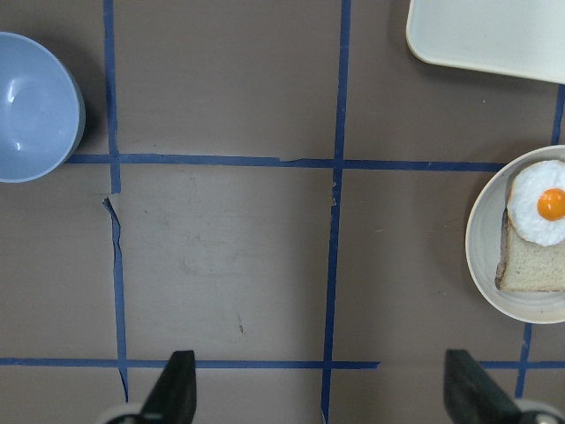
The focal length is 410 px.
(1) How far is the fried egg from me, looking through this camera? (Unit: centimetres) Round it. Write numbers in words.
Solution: forty-three centimetres
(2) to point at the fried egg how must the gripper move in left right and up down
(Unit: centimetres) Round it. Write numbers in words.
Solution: right: twenty-five centimetres / up: four centimetres
